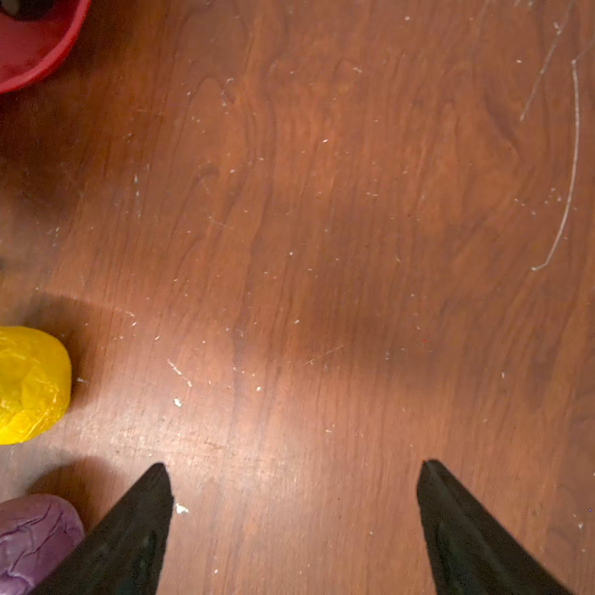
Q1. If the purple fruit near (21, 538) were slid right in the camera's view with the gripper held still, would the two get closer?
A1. yes

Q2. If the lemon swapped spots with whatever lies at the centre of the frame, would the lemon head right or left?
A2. right

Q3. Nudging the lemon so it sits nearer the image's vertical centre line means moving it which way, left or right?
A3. right

